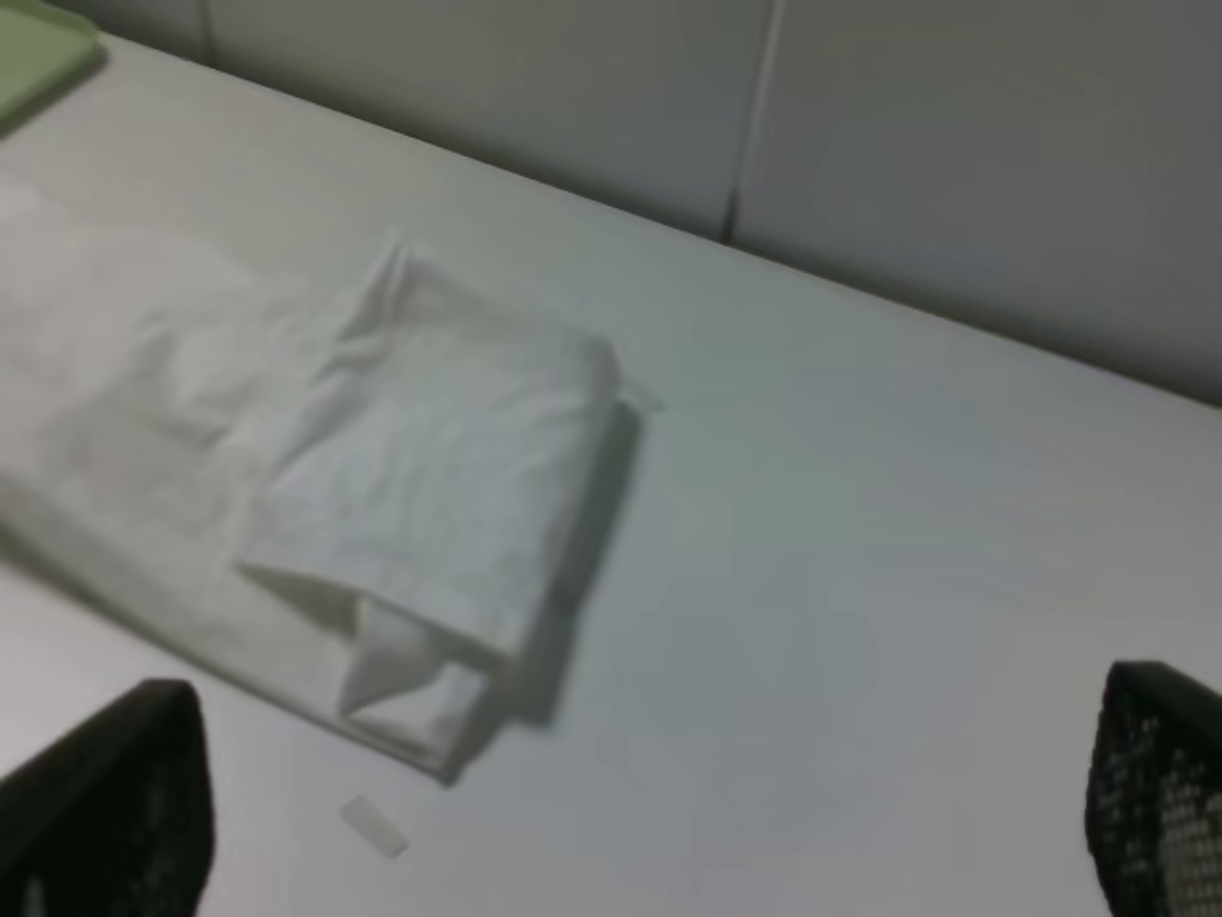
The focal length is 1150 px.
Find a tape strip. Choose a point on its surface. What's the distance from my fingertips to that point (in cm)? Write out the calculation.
Where the fingertips would meet: at (651, 761), depth ≈ 12.0 cm
Tape strip: at (375, 826), depth ≈ 42.0 cm
Ahead = object depth - fingertip depth = 42.0 - 12.0 = 30.0 cm
Right of the fingertips ≈ -8.9 cm
Down from the fingertips ≈ 10.0 cm
Distance = sqrt(ahead^2 + right^2 + down^2) = sqrt(30.0^2 + (-8.9)^2 + 10.0^2) = 32.9 cm
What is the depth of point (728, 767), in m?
0.46
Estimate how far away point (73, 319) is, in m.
0.58
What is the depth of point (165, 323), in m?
0.59
